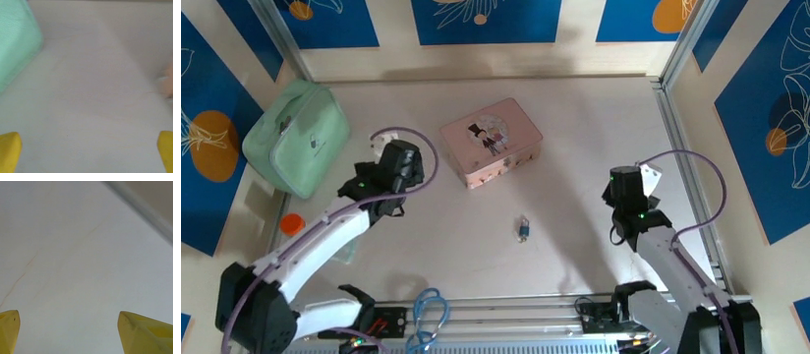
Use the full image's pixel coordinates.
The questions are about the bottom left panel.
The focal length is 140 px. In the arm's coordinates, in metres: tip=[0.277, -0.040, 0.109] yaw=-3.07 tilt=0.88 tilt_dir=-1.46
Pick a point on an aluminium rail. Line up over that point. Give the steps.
Aluminium rail: at (147, 213)
Going straight down, the gripper lands at: (71, 323)
Error right in the picture ~ 0.140 m
Error up in the picture ~ 0.191 m
Picture right, in the arm's axes = (cos(yaw), sin(yaw)) = (cos(-3.07), sin(-3.07)) = (-0.997, -0.072)
Picture up, in the arm's axes = (-sin(yaw), cos(yaw)) = (0.072, -0.997)
Move = error right * picture right + error up * picture up = 0.140 * (-0.997, -0.072) + 0.191 * (0.072, -0.997) = (-0.126, -0.201) m
Goal = tip + move = (0.277, -0.040) + (-0.126, -0.201) = (0.151, -0.241) m
Length of the move = sqrt((-0.126)**2 + (-0.201)**2) = 0.237 m
Lined up already (within 0.02 m)? 0.237 >= 0.02, so no
